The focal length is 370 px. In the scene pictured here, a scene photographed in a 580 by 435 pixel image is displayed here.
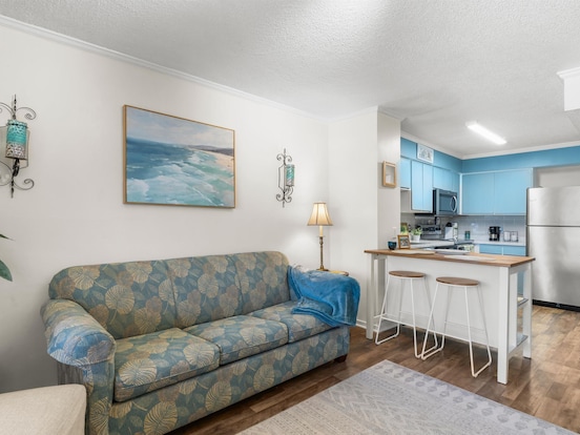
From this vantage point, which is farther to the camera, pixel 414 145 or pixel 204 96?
pixel 414 145

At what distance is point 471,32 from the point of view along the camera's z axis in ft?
8.24

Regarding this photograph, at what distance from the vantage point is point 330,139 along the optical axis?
14.8 ft

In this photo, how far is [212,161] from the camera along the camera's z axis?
3343 millimetres

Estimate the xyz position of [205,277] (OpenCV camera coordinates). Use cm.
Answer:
(-70, 50, 301)

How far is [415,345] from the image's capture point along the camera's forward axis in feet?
11.2

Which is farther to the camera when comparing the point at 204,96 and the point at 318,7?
the point at 204,96

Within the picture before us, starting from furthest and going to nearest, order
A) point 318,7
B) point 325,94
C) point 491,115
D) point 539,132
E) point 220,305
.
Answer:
1. point 539,132
2. point 491,115
3. point 325,94
4. point 220,305
5. point 318,7

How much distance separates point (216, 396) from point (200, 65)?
2497mm

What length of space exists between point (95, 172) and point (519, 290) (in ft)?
19.1

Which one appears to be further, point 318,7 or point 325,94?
point 325,94

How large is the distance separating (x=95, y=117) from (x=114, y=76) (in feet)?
1.20

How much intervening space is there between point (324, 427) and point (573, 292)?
444 centimetres

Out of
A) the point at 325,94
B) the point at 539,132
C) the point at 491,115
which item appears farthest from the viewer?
the point at 539,132

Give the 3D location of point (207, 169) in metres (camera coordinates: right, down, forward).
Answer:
(-0.75, -0.43, 3.30)

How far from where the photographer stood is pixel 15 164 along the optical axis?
2.36 m

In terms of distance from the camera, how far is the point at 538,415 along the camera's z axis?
241 centimetres

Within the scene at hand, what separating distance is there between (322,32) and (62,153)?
2.00 m

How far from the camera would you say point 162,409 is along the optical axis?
6.84 ft

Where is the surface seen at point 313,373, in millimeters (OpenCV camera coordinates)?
(191, 1270, 2992)

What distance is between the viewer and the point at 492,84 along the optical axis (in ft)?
11.1

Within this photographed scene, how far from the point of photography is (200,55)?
2.84 meters

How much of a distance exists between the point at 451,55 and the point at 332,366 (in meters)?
2.68
